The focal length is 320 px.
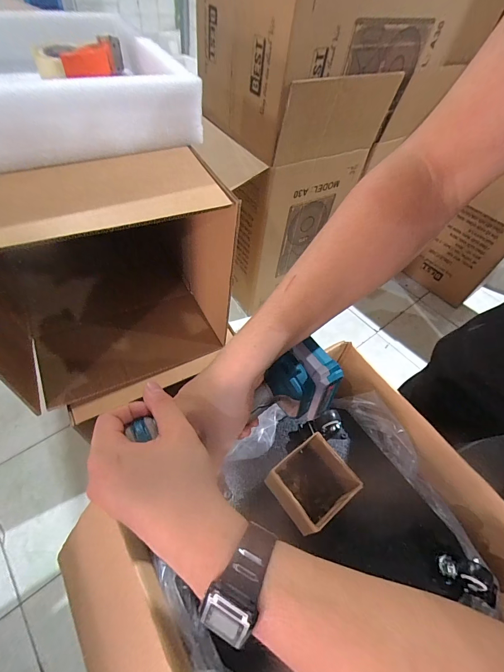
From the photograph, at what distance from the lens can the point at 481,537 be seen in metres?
0.488

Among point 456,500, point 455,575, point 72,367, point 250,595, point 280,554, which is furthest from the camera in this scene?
point 72,367

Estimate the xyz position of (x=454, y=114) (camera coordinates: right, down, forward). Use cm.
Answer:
(14.2, -15.6, 22.2)

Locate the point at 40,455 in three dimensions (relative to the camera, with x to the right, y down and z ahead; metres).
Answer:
(-0.683, 0.387, 1.024)

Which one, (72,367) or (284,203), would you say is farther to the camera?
(284,203)

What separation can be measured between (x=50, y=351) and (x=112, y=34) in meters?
0.719

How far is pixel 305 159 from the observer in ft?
3.230

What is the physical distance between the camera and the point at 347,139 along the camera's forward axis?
102.7 centimetres

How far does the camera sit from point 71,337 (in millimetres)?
829

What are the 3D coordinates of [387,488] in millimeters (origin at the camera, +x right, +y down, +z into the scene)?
(232, 260, 540)

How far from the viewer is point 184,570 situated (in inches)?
7.80

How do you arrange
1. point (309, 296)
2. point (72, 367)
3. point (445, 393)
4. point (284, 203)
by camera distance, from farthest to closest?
point (284, 203), point (72, 367), point (445, 393), point (309, 296)

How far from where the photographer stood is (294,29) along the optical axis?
0.710 m

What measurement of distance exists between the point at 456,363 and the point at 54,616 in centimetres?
113.7

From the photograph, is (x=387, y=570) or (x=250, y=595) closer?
(x=250, y=595)

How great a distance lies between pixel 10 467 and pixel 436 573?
117.5 cm

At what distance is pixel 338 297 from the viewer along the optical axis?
0.894 ft

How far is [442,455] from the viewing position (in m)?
0.503

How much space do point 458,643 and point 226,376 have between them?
8.07 inches

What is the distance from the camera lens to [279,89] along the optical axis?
33.59 inches

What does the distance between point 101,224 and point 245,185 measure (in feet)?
2.187

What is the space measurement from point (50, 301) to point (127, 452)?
83.5 cm

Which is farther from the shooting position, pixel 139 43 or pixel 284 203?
pixel 284 203
